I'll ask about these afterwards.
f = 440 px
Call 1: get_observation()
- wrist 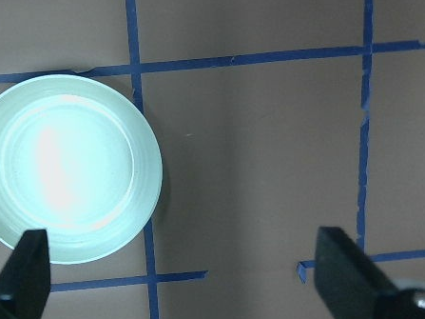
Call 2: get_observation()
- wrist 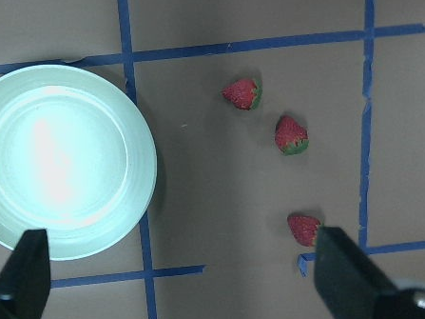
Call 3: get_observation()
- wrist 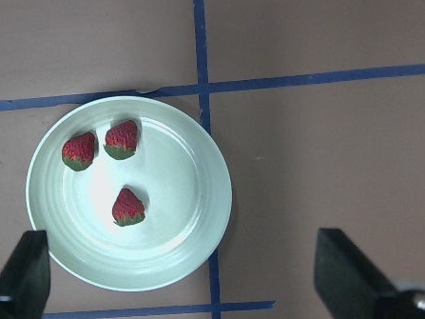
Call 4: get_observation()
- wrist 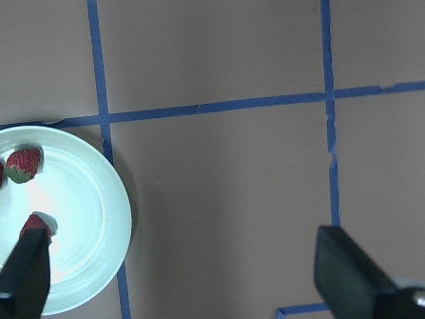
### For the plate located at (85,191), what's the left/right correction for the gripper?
Left: 8.5 centimetres

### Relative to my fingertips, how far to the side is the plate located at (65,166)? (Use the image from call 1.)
Left: 10.7 centimetres

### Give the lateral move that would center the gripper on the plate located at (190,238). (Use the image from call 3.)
Right: 2.3 centimetres

